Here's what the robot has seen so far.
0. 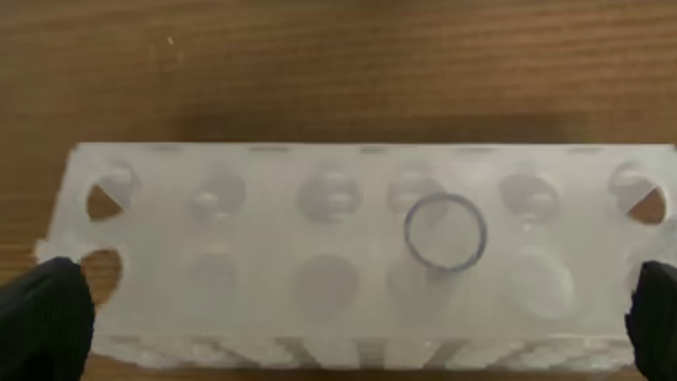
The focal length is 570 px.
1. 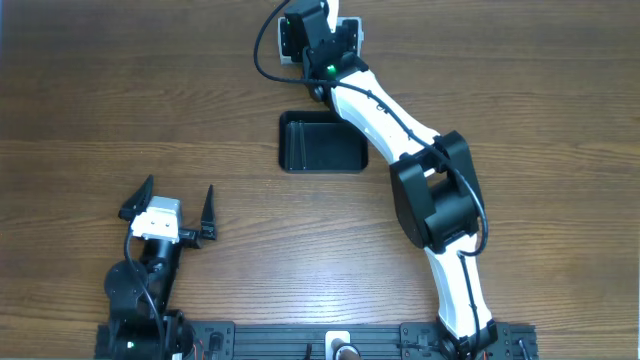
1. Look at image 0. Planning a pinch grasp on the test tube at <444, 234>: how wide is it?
1.9 cm
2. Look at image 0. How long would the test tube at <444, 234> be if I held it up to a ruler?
3.3 cm
